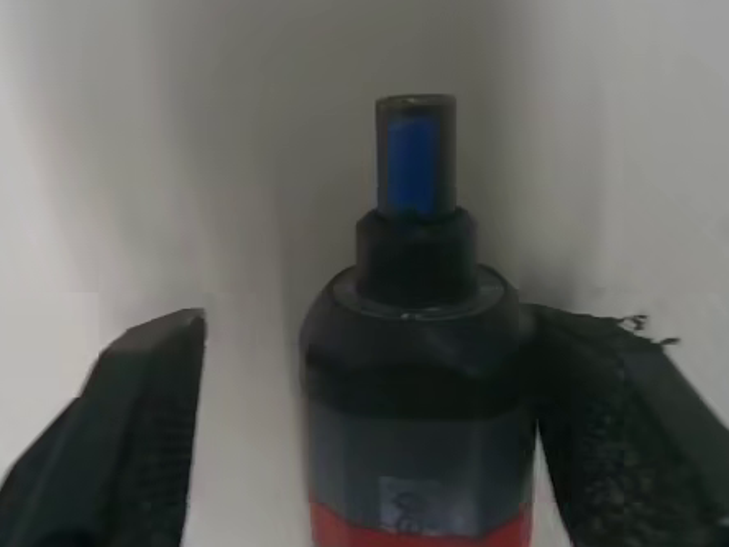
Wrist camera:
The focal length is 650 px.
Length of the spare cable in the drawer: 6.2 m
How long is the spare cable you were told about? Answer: 6.2 m
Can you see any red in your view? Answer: Yes, some red.
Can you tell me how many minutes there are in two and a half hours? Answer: 150 minutes
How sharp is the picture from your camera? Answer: Rather soft and blurry.
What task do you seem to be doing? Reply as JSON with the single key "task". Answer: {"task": "gripping or handling a tool-like object"}
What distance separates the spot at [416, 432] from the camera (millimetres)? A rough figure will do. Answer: 82 millimeters
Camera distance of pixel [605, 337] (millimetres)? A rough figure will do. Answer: 87 millimeters
